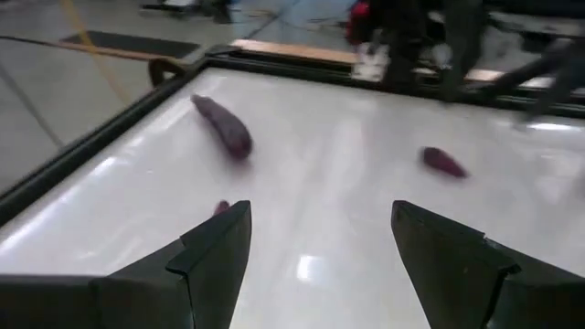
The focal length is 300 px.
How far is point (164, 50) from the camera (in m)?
2.98
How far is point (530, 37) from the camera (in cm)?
23.4
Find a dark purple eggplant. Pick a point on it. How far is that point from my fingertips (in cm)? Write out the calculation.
Where the fingertips would meet: at (322, 219), depth ≈ 11.0 cm
Dark purple eggplant: at (230, 128), depth ≈ 35.6 cm
Ahead = object depth - fingertip depth = 35.6 - 11.0 = 24.6 cm
Right of the fingertips ≈ -8.7 cm
Down from the fingertips ≈ -6.6 cm
Distance = √(ahead² + right² + down²) = √(24.6² + (-8.7)² + (-6.6)²) = 26.9 cm
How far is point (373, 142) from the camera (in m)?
0.41
